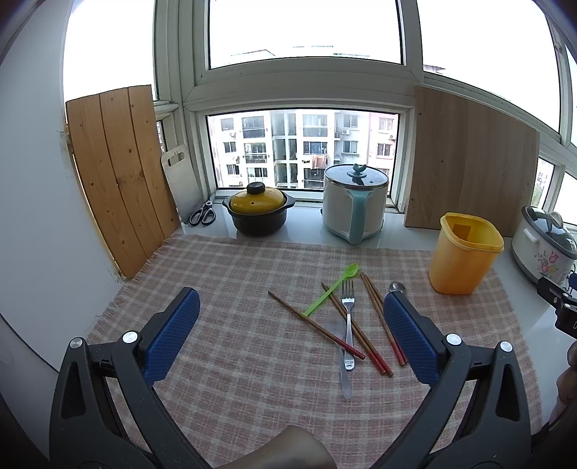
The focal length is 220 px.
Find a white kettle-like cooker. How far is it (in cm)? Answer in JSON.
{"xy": [355, 202], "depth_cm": 46.0}
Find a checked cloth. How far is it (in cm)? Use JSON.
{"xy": [234, 274], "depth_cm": 46.4}
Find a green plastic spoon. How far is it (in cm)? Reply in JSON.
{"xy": [350, 272], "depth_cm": 45.0}
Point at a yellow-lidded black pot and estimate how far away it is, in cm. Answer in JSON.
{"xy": [258, 213], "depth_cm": 53.8}
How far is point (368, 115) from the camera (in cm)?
58.1
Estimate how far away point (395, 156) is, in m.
0.630
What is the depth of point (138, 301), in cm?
38.6
